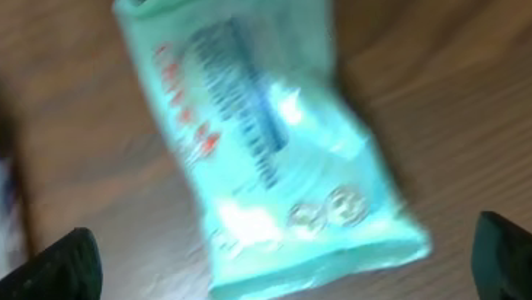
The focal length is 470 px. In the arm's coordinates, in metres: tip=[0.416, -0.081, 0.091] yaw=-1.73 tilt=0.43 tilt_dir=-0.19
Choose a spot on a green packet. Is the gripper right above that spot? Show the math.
Green packet: at (308, 222)
Spot straight below the gripper: (270, 184)
Offset right in the picture ≈ 0.015 m
Offset up in the picture ≈ -0.015 m
Picture right, in the arm's axes = (cos(yaw), sin(yaw)) = (cos(-1.73), sin(-1.73)) = (-0.159, -0.987)
Picture up, in the arm's axes = (-sin(yaw), cos(yaw)) = (0.987, -0.159)
Move = offset right × picture right + offset up × picture up = 0.015 × (-0.159, -0.987) + (-0.015) × (0.987, -0.159) = (-0.017, -0.012) m
New position = tip + move = (0.416, -0.081) + (-0.017, -0.012) = (0.399, -0.093) m
Length of the move = √((-0.017)² + (-0.012)²) = 0.021 m
Lined up (within 0.02 m)? 0.021 ≥ 0.02, so no
